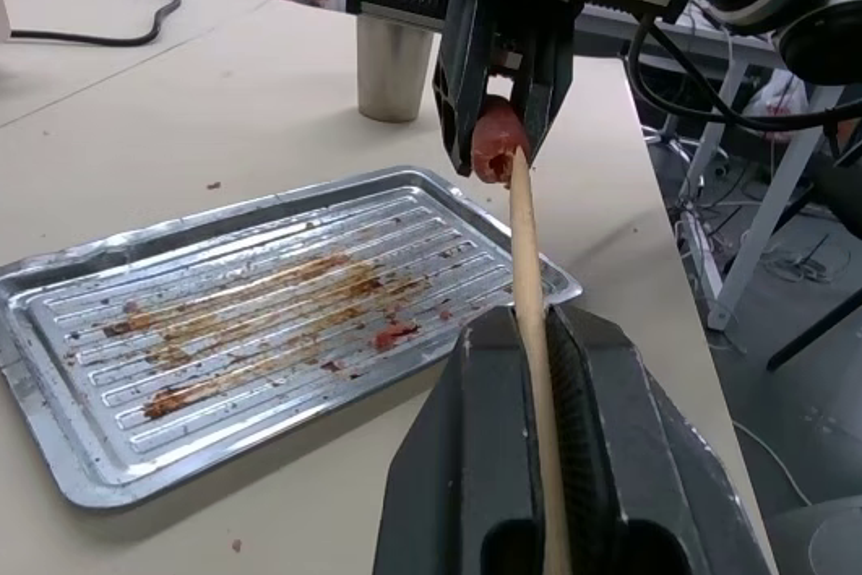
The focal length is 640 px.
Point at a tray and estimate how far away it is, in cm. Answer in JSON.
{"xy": [163, 367], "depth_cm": 23.9}
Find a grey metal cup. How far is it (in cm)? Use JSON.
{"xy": [396, 69], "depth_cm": 46.0}
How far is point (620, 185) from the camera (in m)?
0.465
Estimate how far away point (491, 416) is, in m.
0.068
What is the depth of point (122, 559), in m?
0.184
